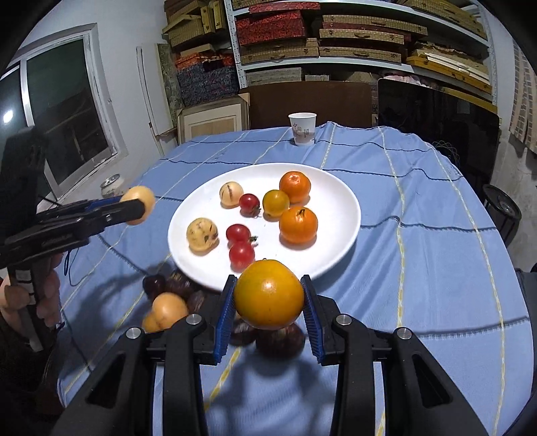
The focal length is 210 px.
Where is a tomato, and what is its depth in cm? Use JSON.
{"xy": [268, 294], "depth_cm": 9.4}
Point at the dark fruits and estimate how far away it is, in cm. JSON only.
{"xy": [181, 288], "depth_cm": 20.7}
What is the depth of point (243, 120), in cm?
129.7
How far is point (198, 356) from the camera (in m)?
0.063
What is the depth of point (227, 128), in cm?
135.4
